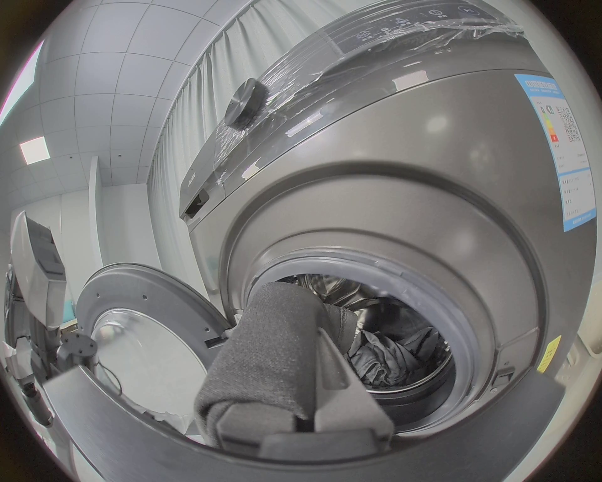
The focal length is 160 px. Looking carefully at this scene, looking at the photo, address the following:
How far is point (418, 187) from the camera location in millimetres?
87

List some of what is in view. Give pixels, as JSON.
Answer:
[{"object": "garment", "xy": [270, 358]}]

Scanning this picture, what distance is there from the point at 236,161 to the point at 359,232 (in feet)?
0.497

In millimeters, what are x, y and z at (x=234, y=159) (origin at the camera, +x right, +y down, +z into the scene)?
(-75, -93, 166)

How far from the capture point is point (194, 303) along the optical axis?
0.243m

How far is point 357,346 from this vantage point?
326mm

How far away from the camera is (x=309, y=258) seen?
0.493ft

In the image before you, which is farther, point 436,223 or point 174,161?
point 174,161

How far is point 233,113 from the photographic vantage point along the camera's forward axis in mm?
142

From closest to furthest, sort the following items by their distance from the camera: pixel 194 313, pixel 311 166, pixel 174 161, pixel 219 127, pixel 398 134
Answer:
pixel 398 134, pixel 311 166, pixel 219 127, pixel 194 313, pixel 174 161

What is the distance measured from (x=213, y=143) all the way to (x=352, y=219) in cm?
22.9

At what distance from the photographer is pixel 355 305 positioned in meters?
0.447

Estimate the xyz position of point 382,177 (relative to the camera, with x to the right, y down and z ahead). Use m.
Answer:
(0.055, -0.043, 0.099)

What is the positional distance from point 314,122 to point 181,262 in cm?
251.0

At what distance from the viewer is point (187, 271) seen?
1.840 m

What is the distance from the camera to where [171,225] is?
6.239ft

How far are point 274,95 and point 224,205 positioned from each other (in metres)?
0.146
